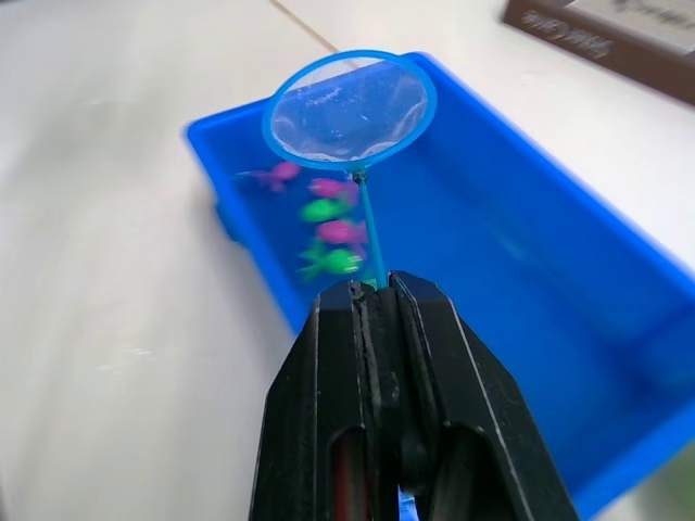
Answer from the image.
- I'd like to know which is nearer the camera: pixel column 539, row 35 or pixel column 16, row 449. Answer in JSON.
- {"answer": "pixel column 16, row 449"}
- I want to know how far pixel column 113, row 304 is from the camera. Measure in centimetres. Round it. Answer in JSON.
- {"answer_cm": 30}
- Find the depth of pixel column 526, row 18. Measure in centimetres. Round it. Answer in JSON.
- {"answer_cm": 49}
- How much distance separates the camera from pixel column 81, row 306? Measure in centimetres. Round it. Answer in JSON.
- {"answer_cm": 30}
- Along the viewing direction, how far away is pixel column 593, row 225? Measure in centimetres. Round it. Answer in JSON.
- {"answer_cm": 26}
- Is pixel column 346, row 230 in excess of 10 centimeters from the lens? Answer in JSON.
- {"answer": true}
- Pixel column 81, row 306 from pixel column 16, row 449, distance? Measure in centimetres. Round it. Answer in JSON.
- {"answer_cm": 10}
